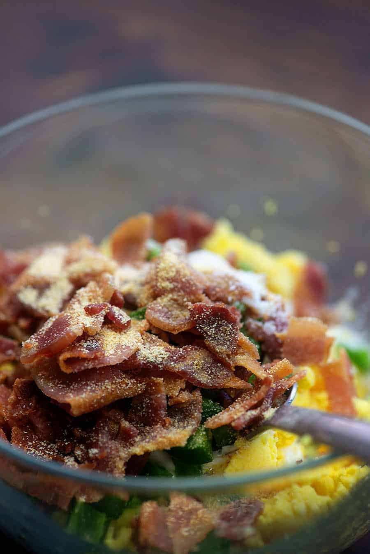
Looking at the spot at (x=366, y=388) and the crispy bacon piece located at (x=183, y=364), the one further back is the spot at (x=366, y=388).
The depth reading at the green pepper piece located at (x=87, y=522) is 26.1 centimetres.
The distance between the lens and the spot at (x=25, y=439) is 28.6 centimetres.
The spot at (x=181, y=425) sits 28.2 centimetres from the camera.
